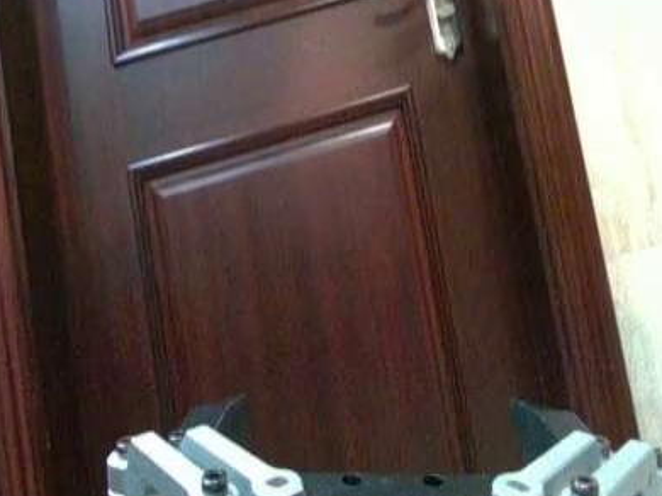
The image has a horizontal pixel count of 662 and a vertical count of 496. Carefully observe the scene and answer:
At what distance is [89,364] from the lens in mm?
844

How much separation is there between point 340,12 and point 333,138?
0.506 ft

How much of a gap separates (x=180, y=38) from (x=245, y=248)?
0.898ft

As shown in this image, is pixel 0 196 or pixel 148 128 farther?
pixel 148 128

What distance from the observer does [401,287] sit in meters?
0.842

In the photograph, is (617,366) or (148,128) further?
(148,128)

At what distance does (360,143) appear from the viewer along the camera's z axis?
860 millimetres

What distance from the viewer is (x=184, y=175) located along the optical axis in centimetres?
86.4

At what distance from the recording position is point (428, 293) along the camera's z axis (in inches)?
33.04

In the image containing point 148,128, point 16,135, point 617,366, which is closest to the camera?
point 617,366

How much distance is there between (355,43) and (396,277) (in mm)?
286

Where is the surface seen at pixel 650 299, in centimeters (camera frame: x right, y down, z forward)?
(43.5, 5.3, 73.2)

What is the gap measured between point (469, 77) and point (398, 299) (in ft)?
0.941

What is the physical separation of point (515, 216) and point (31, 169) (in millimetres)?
710

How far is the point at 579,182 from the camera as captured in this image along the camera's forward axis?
28.52 inches

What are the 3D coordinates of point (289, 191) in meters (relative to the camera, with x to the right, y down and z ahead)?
(-0.063, -0.066, 0.859)

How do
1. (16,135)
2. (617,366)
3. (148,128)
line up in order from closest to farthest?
(617,366) → (16,135) → (148,128)

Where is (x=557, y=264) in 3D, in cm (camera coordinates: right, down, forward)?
(30.3, 1.6, 72.5)

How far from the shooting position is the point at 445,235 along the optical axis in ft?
2.769

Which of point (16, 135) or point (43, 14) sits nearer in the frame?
point (16, 135)

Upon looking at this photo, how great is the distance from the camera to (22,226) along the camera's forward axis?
2.532ft

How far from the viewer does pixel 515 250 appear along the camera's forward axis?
82.0 cm

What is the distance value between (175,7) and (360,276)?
436mm
